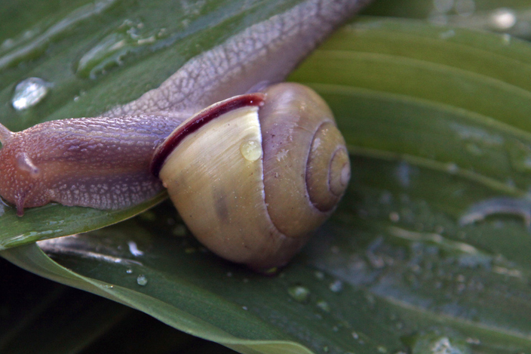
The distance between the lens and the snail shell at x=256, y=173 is 6.7 centimetres.
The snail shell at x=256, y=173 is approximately 2.0 centimetres in width.
